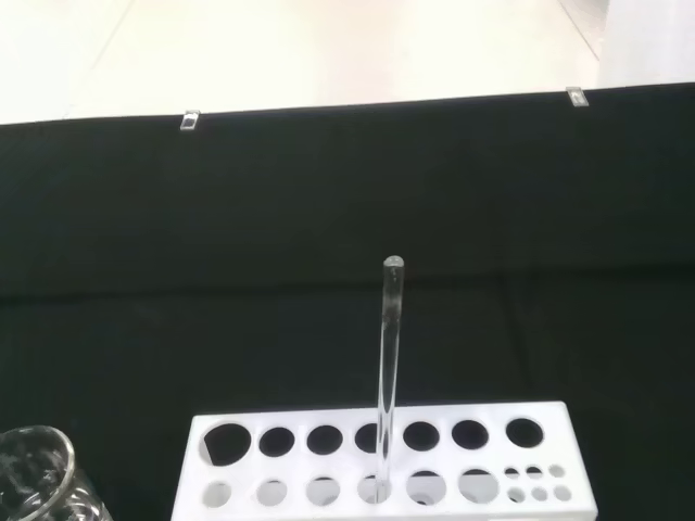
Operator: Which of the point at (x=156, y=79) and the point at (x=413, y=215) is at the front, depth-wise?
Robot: The point at (x=413, y=215).
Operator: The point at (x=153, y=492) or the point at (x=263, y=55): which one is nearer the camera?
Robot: The point at (x=153, y=492).
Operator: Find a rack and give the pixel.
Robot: (x=404, y=462)
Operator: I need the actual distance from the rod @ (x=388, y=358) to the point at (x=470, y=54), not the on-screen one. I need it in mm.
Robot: Approx. 2407 mm.
